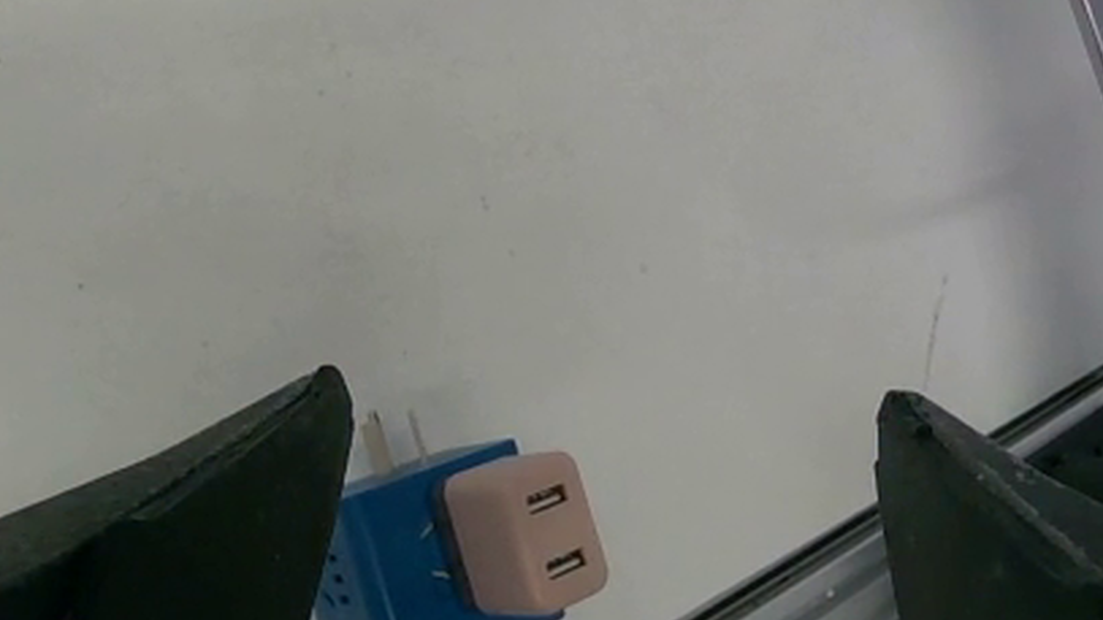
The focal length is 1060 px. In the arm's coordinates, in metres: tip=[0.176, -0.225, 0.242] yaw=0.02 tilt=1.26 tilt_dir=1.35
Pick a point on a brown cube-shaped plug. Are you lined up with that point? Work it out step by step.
Brown cube-shaped plug: at (516, 510)
Going straight down, the gripper lands at: (196, 510)
Error right in the picture ~ 0.056 m
Error up in the picture ~ -0.003 m
Picture right, in the arm's axes = (cos(yaw), sin(yaw)) = (cos(0.02), sin(0.02)) = (1.000, 0.020)
Picture up, in the arm's axes = (-sin(yaw), cos(yaw)) = (-0.020, 1.000)
Move = error right * picture right + error up * picture up = 0.056 * (1.000, 0.020) + (-0.003) * (-0.020, 1.000) = (0.056, -0.002) m
Goal = tip + move = (0.176, -0.225) + (0.056, -0.002) = (0.232, -0.227) m
Length of the move = sqrt(0.056**2 + (-0.002)**2) = 0.056 m
Lined up (within 0.02 m)? 0.056 >= 0.02, so no
